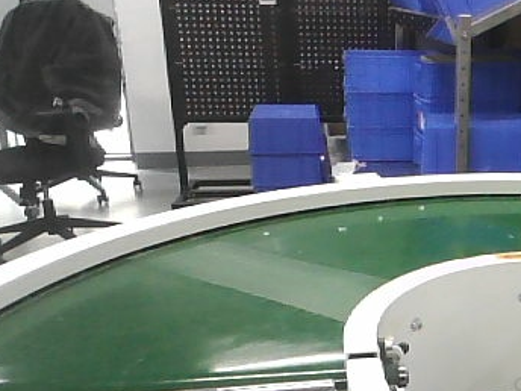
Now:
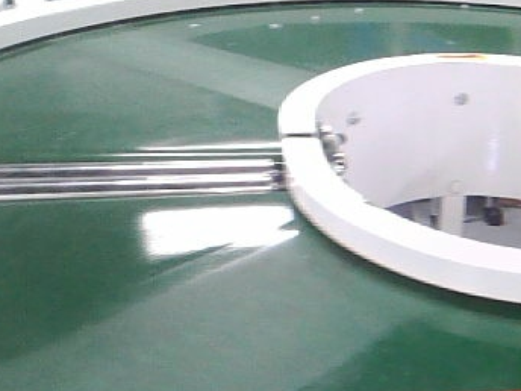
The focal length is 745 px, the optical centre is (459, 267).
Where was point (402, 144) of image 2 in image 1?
[465, 345]
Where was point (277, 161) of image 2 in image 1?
[340, 380]
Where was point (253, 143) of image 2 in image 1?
[317, 359]
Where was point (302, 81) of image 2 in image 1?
[366, 290]
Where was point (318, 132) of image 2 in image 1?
[381, 350]
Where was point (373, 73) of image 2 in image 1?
[435, 279]
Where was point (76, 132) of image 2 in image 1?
[145, 357]
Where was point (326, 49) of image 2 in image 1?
[389, 250]
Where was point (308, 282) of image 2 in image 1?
out of view
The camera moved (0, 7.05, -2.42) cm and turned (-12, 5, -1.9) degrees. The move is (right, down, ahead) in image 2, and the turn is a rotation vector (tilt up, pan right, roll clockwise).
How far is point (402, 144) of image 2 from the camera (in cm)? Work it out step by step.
In image 1: (465, 345)
Lens distortion: small
Without the rotation = (465, 345) rotated by (12, -5, 1.9) degrees = (400, 187)
Parallax in y = 187 - 144 = 43 px
Pixels from centre = 187 - 267 = -80 px
Depth = (focal length * move down - pixels from centre * move ahead) / parallax = (745 * 7.05 - (-80) * (-2.42)) / 43 = (5252.25 - 193.6) / 43 = 5058.65 / 43 = 117.6 cm
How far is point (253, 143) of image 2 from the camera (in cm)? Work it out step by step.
In image 1: (317, 359)
Lens distortion: small
Without the rotation = (317, 359) rotated by (12, -5, 1.9) degrees = (248, 197)
Parallax in y = 197 - 143 = 54 px
Pixels from centre = 197 - 267 = -70 px
Depth = (focal length * move down - pixels from centre * move ahead) / parallax = (745 * 7.05 - (-70) * (-2.42)) / 54 = (5252.25 - 169.4) / 54 = 5082.85 / 54 = 94.1 cm
